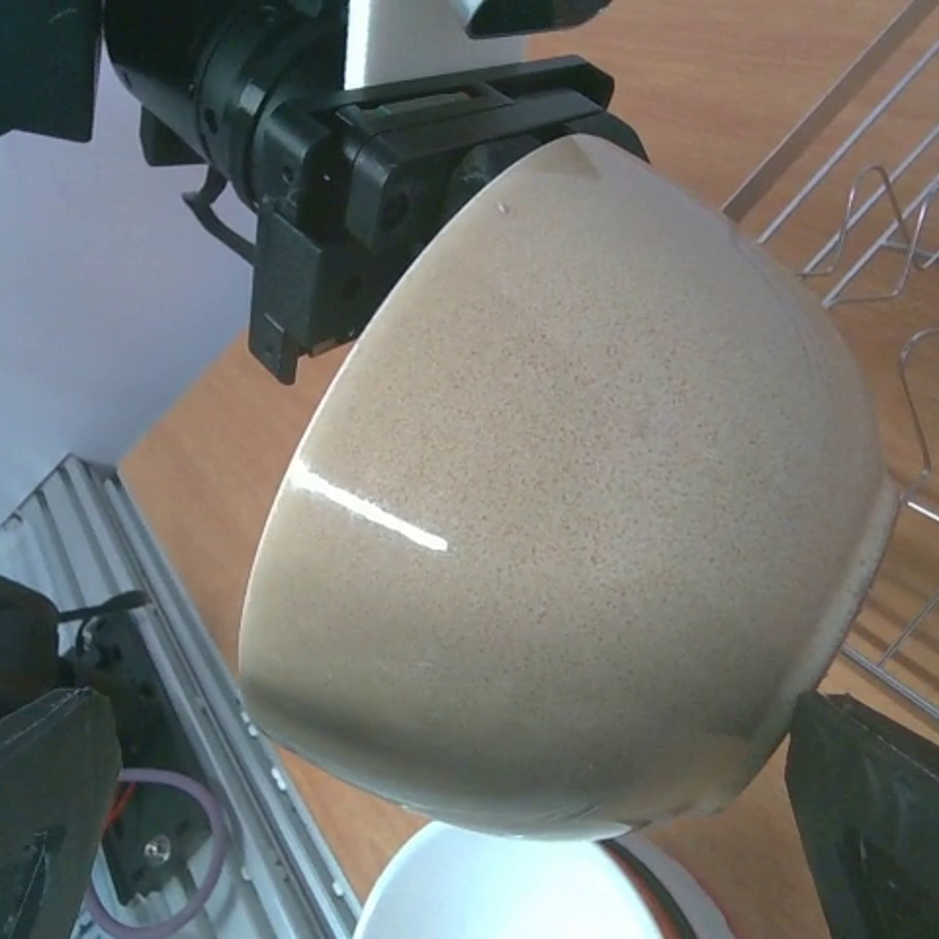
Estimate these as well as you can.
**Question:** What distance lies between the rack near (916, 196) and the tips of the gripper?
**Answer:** Roughly 0.426 m

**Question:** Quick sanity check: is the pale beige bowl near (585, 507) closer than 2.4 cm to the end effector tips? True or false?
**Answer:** False

